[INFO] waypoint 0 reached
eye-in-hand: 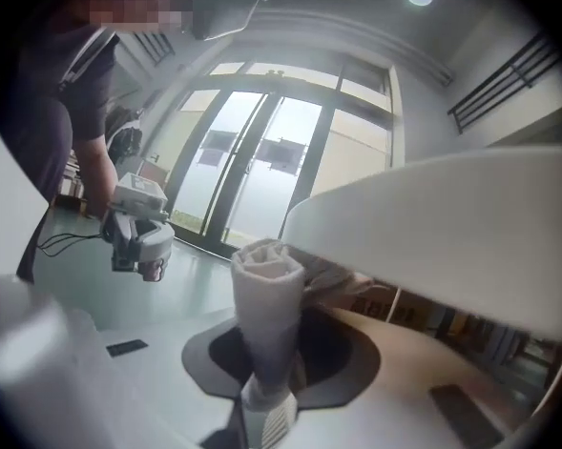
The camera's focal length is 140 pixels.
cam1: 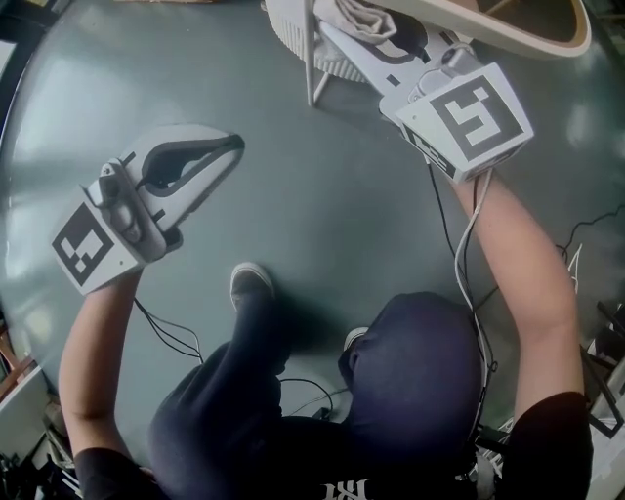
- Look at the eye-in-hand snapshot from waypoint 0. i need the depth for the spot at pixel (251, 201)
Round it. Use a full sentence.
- Measured from the camera, the spot at pixel (251, 201) is 1.6 metres away.
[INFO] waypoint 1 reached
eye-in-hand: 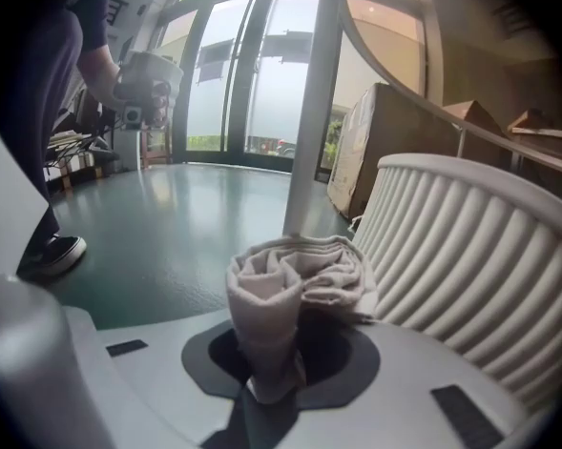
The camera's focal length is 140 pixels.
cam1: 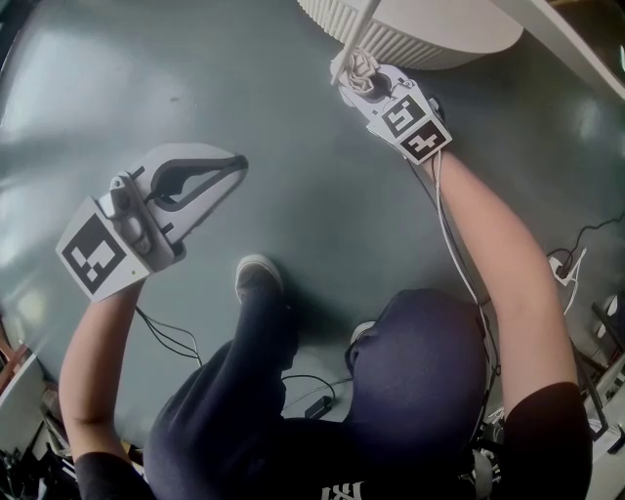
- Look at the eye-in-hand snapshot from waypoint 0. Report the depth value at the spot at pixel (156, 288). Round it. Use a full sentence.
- In camera coordinates, the spot at pixel (156, 288) has a depth of 0.5 metres.
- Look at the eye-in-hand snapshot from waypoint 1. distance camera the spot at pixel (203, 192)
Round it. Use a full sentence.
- In camera coordinates, the spot at pixel (203, 192) has a depth of 0.6 metres.
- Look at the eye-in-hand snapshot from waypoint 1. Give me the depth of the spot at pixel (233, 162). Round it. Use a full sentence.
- The distance between the lens and the spot at pixel (233, 162) is 1.5 metres.
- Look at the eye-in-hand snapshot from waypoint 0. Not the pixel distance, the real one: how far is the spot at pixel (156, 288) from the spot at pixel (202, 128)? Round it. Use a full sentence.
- The distance of the spot at pixel (156, 288) from the spot at pixel (202, 128) is about 2.1 metres.
